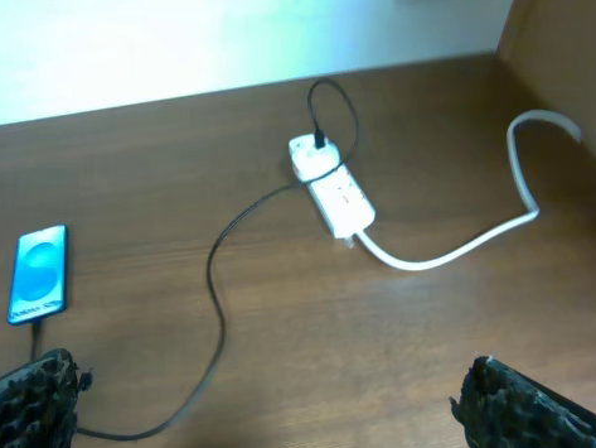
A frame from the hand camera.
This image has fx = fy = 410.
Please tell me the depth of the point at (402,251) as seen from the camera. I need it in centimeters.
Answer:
58.2 cm
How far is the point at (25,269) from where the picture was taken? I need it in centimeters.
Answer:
57.4 cm
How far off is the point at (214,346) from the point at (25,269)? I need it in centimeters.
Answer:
31.6 cm
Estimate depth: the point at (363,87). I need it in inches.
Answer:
33.2 in
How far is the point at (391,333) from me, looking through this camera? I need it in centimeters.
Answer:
50.6 cm
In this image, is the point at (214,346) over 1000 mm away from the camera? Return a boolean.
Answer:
false
